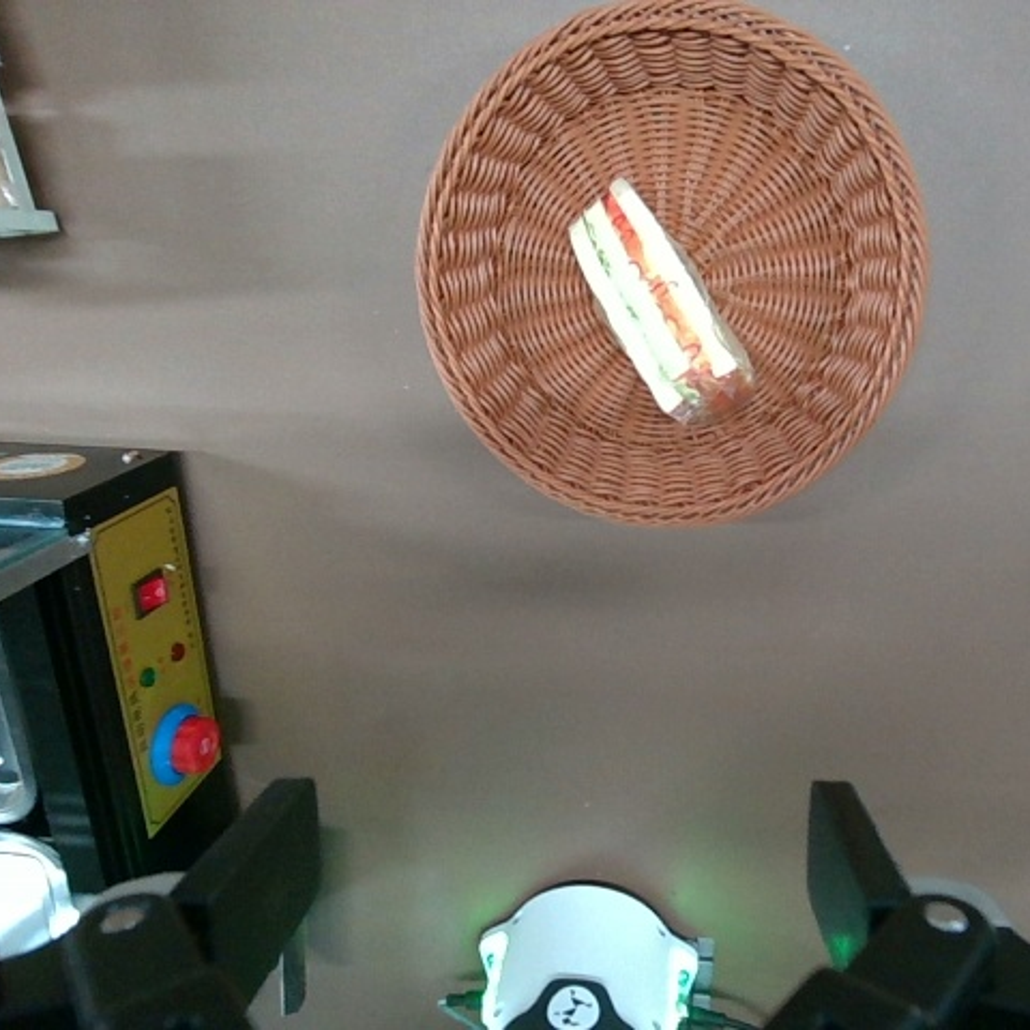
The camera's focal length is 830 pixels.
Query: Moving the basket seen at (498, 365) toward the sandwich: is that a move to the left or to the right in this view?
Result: right
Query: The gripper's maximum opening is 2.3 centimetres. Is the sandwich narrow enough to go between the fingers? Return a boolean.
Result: False
